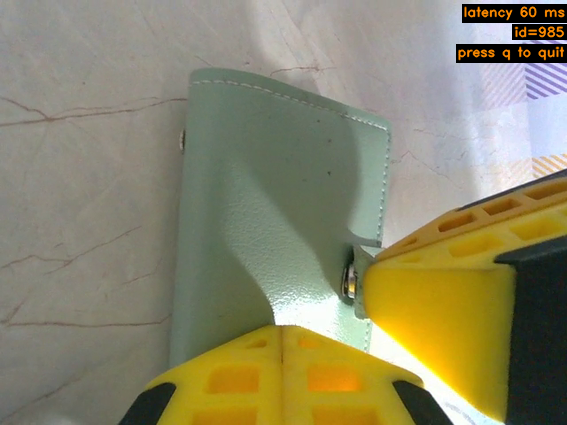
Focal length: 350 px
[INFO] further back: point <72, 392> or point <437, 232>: point <437, 232>
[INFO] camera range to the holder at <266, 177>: 8.7 cm
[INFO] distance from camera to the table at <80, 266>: 7.3 cm
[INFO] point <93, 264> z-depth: 7.5 cm
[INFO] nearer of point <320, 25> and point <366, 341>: point <366, 341>
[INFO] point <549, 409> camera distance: 6.7 cm
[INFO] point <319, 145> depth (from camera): 9.6 cm
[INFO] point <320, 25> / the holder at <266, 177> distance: 8.7 cm
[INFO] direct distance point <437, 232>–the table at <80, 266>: 9.1 cm
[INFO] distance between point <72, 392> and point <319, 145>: 8.2 cm
